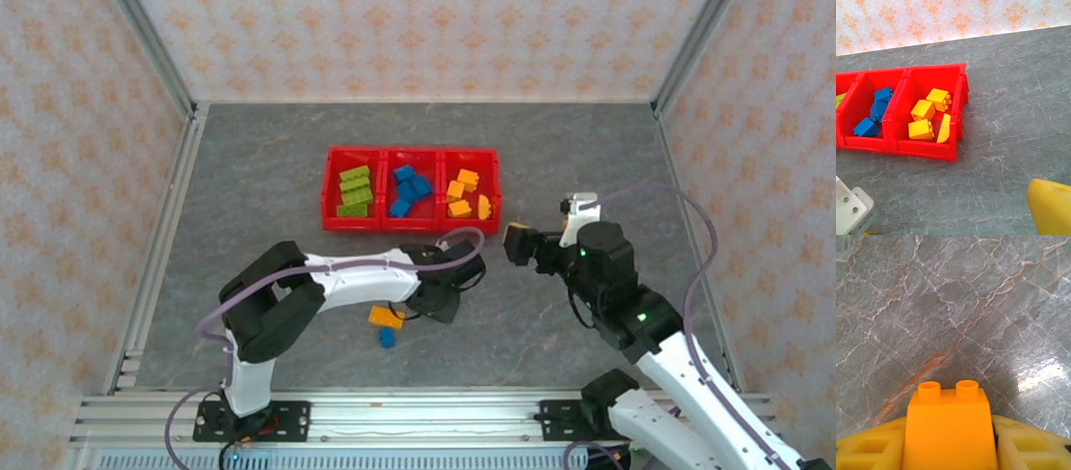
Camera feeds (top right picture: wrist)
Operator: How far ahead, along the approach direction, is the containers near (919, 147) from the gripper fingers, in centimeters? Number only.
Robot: 19.8
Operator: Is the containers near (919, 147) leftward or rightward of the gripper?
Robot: left
